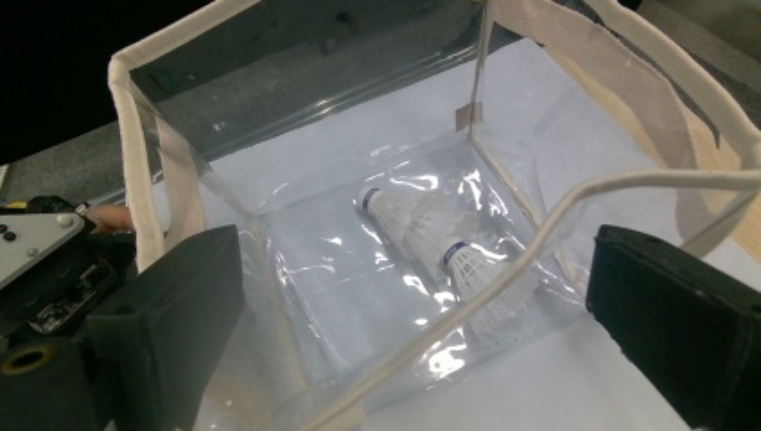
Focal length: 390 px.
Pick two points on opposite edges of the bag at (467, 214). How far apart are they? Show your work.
Actual span ≈ 24.3 cm
Edges: (133, 214), (743, 214)
Span in pixels = 743 − 133 = 610 px
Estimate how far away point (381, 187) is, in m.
0.38
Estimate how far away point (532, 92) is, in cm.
42.4
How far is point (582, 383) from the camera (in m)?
0.29
